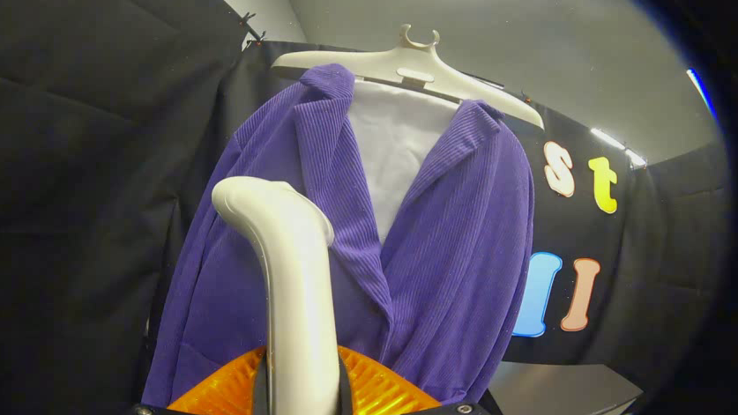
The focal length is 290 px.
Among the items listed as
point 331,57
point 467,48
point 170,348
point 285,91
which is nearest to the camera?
point 170,348

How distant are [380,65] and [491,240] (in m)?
0.282

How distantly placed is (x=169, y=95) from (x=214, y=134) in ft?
0.712

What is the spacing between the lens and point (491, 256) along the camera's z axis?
0.270m

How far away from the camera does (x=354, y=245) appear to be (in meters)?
0.228

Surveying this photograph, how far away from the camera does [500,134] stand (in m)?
0.298

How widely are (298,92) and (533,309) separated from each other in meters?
0.911

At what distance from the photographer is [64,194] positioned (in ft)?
1.202

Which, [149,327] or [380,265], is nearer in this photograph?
[380,265]

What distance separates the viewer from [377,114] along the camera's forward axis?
309 mm

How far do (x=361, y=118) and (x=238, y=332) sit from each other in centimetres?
28.5

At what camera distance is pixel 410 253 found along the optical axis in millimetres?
258

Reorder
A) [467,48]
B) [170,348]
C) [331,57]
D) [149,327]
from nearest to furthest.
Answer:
[170,348]
[331,57]
[149,327]
[467,48]

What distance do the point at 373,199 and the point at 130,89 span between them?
0.714 metres

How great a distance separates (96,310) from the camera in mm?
440

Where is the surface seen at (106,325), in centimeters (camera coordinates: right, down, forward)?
(-67.0, 36.1, 46.0)

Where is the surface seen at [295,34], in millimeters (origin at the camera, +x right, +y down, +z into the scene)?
(-572, -1909, 2234)

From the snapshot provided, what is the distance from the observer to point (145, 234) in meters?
0.597

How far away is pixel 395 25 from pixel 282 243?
114.37 inches

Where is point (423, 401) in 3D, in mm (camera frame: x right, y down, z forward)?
(25, 78, 81)

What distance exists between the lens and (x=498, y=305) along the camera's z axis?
0.864 feet

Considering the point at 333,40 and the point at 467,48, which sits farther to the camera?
the point at 333,40

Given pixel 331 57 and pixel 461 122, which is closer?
pixel 461 122
